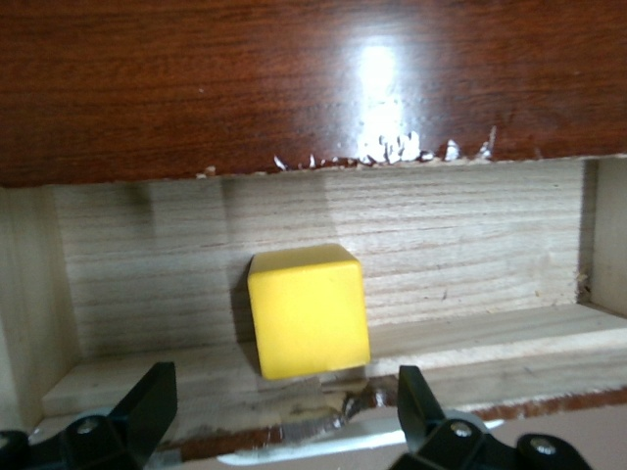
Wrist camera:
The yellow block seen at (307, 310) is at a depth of 164 millimeters.
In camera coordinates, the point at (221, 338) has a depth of 210 millimeters.
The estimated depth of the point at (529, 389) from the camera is 167 millimeters.
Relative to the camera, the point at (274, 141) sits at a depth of 116 millimeters.
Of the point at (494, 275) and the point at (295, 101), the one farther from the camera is the point at (494, 275).
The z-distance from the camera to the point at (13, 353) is 148 millimeters.
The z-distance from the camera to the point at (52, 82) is 108 millimeters.
